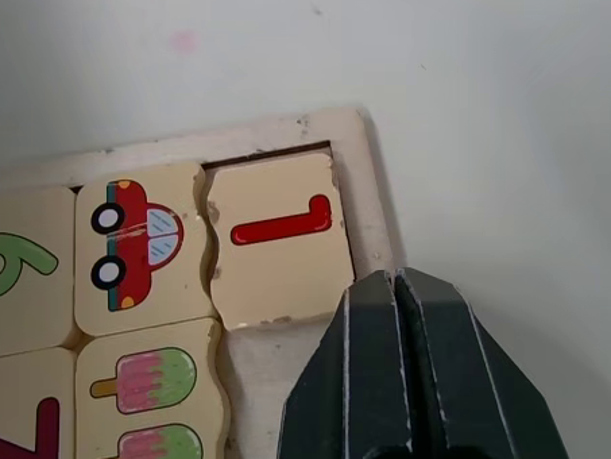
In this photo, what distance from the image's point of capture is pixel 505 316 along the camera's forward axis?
10.2 cm

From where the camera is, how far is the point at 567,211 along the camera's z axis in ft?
0.357

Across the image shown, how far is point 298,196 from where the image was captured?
11.3 centimetres

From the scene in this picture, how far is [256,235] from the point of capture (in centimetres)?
11.0

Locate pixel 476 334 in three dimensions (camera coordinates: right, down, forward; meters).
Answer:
(0.025, 0.015, 0.074)

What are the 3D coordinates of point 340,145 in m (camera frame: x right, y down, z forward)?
(0.008, -0.019, 0.120)

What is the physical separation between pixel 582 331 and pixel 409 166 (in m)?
0.049

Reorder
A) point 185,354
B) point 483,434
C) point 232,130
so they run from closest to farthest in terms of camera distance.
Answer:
point 483,434 < point 185,354 < point 232,130

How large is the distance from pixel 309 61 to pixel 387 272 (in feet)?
0.194

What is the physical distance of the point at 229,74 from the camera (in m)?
0.133

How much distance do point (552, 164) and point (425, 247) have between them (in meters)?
0.035

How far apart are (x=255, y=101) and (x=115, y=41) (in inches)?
1.70

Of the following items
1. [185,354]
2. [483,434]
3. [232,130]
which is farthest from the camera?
[232,130]

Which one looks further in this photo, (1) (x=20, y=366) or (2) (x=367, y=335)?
(1) (x=20, y=366)

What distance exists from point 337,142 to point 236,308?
43 millimetres

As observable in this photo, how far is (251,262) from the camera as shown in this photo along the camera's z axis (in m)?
0.109

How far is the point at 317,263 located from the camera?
0.352ft

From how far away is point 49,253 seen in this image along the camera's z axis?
115 millimetres

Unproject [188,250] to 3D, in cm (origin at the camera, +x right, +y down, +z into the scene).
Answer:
(-2.4, 0.4, 11.2)

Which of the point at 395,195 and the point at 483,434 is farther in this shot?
the point at 395,195

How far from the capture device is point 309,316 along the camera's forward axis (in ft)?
0.339

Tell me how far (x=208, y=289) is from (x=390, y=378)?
0.176 feet
